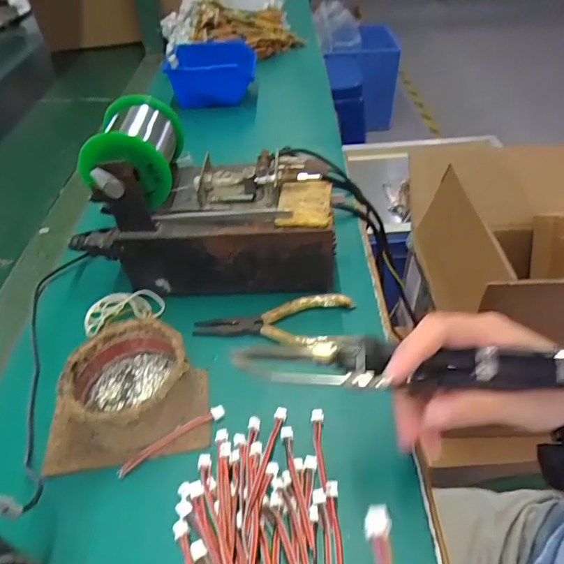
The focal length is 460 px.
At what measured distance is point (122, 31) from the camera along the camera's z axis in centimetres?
96.7

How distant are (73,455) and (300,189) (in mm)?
261

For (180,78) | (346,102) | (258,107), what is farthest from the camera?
(346,102)

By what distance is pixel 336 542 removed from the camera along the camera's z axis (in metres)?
0.257

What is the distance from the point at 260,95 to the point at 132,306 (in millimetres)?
538

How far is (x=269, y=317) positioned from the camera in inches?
14.76

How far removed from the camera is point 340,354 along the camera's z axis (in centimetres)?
25.1

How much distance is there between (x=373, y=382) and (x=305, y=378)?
0.121 ft

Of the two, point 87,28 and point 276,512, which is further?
point 87,28

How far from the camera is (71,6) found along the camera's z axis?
912 millimetres

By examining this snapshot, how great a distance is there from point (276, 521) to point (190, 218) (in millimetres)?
227

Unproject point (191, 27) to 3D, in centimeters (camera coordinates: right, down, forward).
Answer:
(-16.6, -46.8, 83.6)

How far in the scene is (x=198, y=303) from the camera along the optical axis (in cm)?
41.2

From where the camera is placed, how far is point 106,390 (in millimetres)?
335

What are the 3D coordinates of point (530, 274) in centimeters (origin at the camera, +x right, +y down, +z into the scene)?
(43.4, -1.3, 79.6)

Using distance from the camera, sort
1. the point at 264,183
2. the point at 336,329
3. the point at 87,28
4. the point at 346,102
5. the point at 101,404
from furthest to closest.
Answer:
the point at 346,102 > the point at 87,28 > the point at 336,329 > the point at 264,183 > the point at 101,404

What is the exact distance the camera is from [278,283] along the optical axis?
0.393 metres

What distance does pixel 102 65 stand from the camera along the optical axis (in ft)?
3.222

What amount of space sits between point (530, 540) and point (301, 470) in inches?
10.25

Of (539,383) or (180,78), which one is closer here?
(539,383)

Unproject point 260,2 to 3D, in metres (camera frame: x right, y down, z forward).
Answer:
(-0.050, -0.661, 1.077)

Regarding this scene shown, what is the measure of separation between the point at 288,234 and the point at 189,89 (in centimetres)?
47.1

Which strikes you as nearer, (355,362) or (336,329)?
(355,362)
